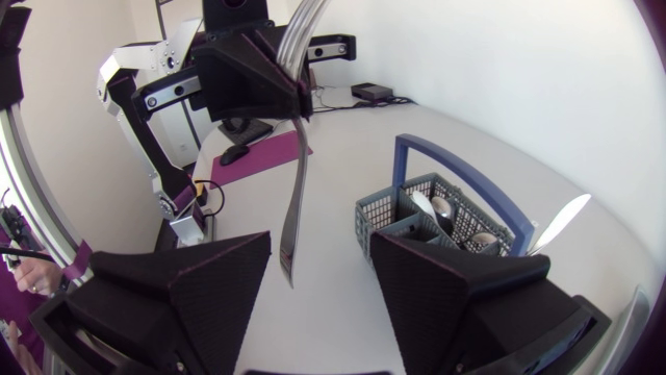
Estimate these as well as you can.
Which one is less deep in the scene, the blue handle at (466, 171) or pixel (292, 294)?
(a) pixel (292, 294)
(b) the blue handle at (466, 171)

(b) the blue handle at (466, 171)

I'd like the distance from the camera to the basket at (437, 213).
(a) 17.1 centimetres
(b) 30.4 centimetres

(b) 30.4 centimetres

i need the depth for pixel (521, 236)
(a) 13.5 centimetres
(b) 6.5 centimetres
(c) 9.3 centimetres

(a) 13.5 centimetres

Could you figure out which of pixel (291, 134) and pixel (333, 76) is farther away?
(a) pixel (333, 76)
(b) pixel (291, 134)

(a) pixel (333, 76)

So which is further, pixel (324, 130) or pixel (191, 11)?
(a) pixel (324, 130)
(b) pixel (191, 11)

(b) pixel (191, 11)

What depth does the camera see pixel (157, 257) at?
(a) 7.6 centimetres
(b) 5.2 centimetres

(b) 5.2 centimetres

Distance, the basket at (437, 213) to pixel (291, 134)?
(a) 152.0 centimetres
(b) 48.9 centimetres
(c) 104.1 centimetres
(d) 71.3 centimetres

(d) 71.3 centimetres

